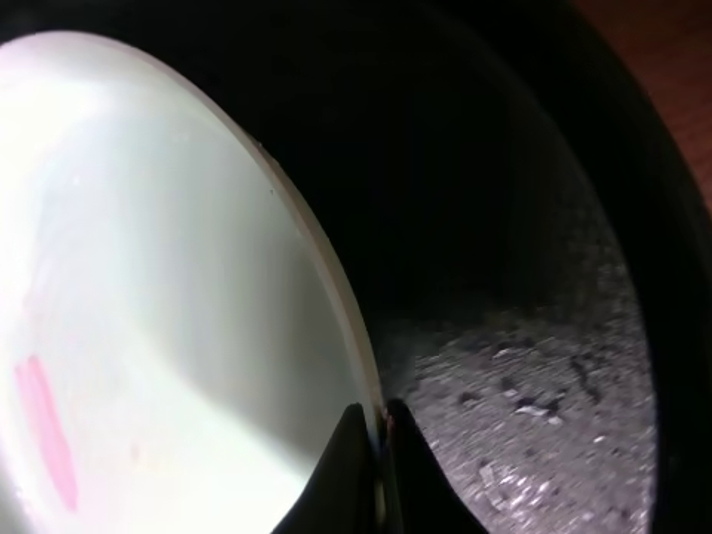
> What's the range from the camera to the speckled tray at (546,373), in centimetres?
13.4 cm or so.
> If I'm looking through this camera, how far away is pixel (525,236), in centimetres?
About 13.4 cm.
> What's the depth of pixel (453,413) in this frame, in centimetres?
Roughly 14.1 cm.
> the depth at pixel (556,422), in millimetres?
It's about 133 mm away.
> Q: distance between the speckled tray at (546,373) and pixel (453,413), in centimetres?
Best guess: 2.9 cm.
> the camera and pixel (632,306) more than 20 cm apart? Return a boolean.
false
